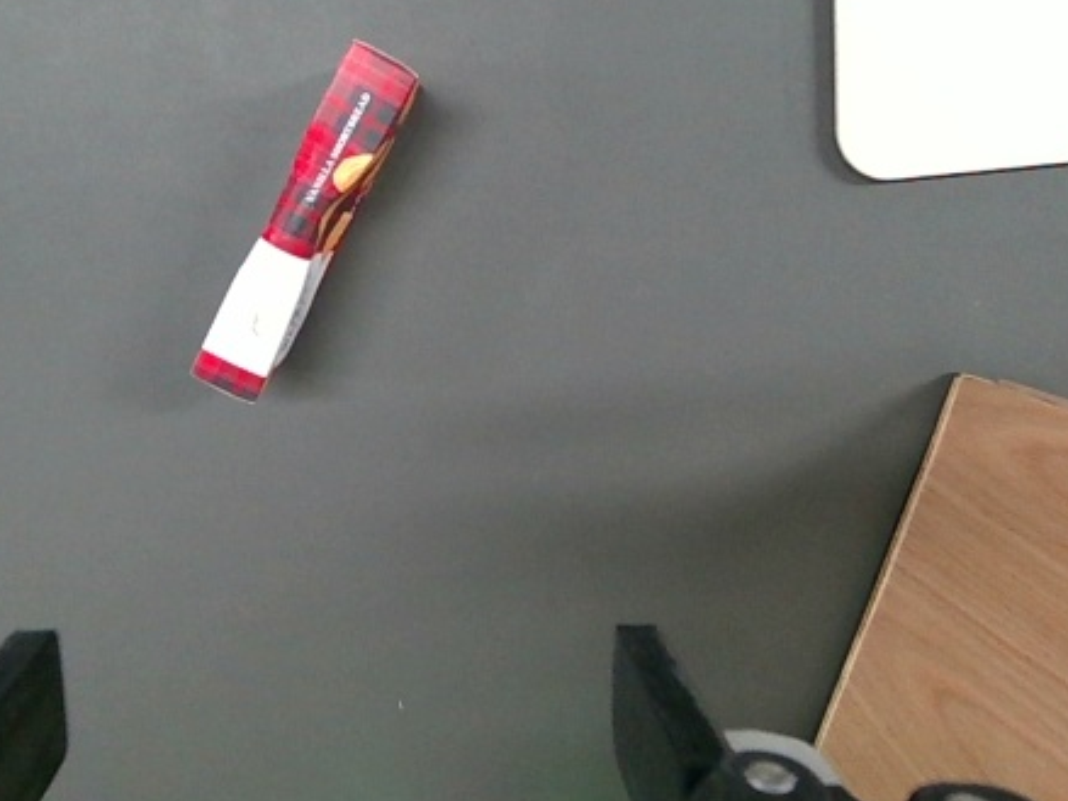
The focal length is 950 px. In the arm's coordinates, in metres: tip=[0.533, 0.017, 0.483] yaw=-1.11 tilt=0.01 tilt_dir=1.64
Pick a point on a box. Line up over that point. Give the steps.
Box: pixel (312, 220)
Spot straight below the gripper: (388, 295)
Error right in the picture: about -0.039 m
Error up in the picture: about 0.055 m
Picture right, in the arm's axes = (cos(yaw), sin(yaw)) = (cos(-1.11), sin(-1.11)) = (0.445, -0.896)
Picture up, in the arm's axes = (-sin(yaw), cos(yaw)) = (0.896, 0.445)
Move = error right * picture right + error up * picture up = -0.039 * (0.445, -0.896) + 0.055 * (0.896, 0.445) = (0.032, 0.059) m
New position = tip + move = (0.533, 0.017) + (0.032, 0.059) = (0.565, 0.076) m
Distance to move = sqrt(0.032^2 + 0.059^2) = 0.067 m
Lined up already (within 0.02 m)? 0.067 >= 0.02, so no
